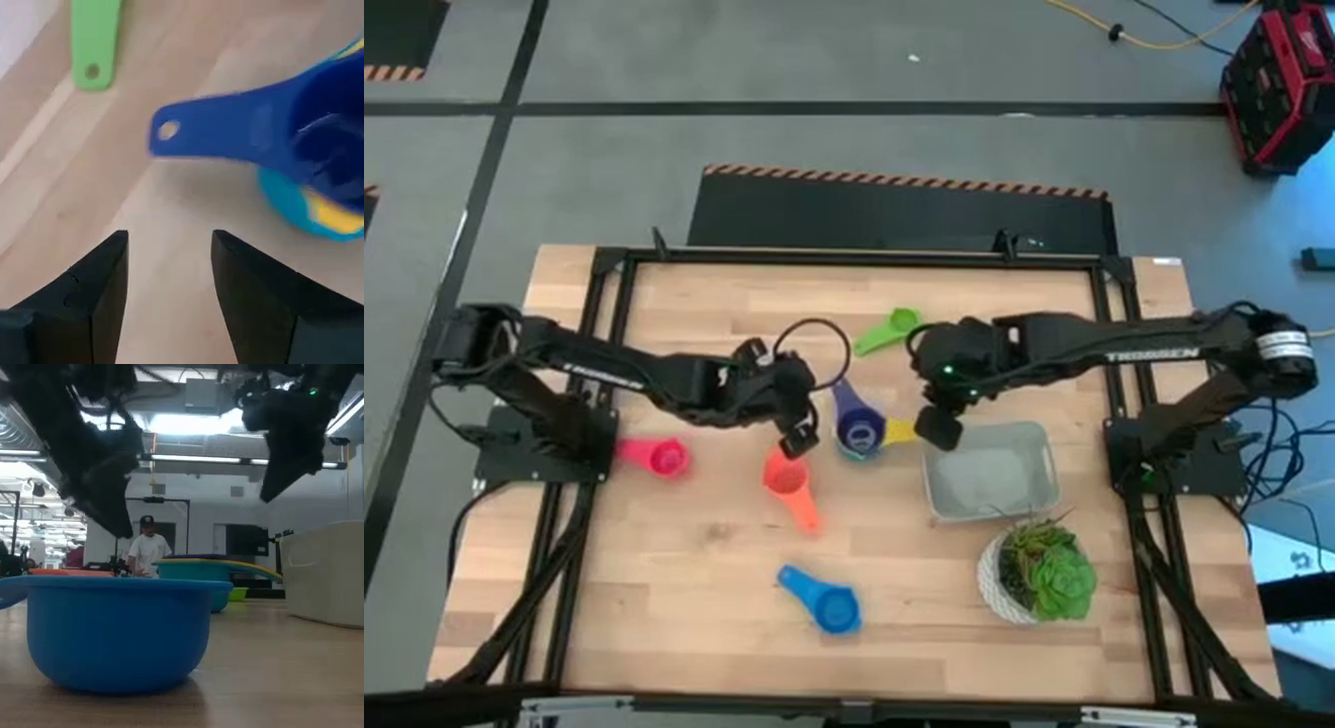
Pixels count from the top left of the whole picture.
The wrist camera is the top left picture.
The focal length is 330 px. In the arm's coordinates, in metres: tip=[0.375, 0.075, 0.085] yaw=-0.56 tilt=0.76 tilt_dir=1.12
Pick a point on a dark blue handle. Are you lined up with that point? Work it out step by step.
Dark blue handle: at (210, 115)
Spot straight below the gripper: (171, 277)
Offset right in the picture ≈ 0.022 m
Offset up in the picture ≈ 0.068 m
Picture right, in the arm's axes = (cos(yaw), sin(yaw)) = (cos(-0.56), sin(-0.56)) = (0.847, -0.531)
Picture up, in the arm's axes = (-sin(yaw), cos(yaw)) = (0.531, 0.847)
Move = offset right × picture right + offset up × picture up = 0.022 × (0.847, -0.531) + 0.068 × (0.531, 0.847) = (0.055, 0.046) m
Goal = tip + move = (0.375, 0.075) + (0.055, 0.046) = (0.430, 0.121) m
Length of the move = √(0.055² + 0.046²) = 0.072 m
Lined up (within 0.02 m)? 0.072 ≥ 0.02, so no
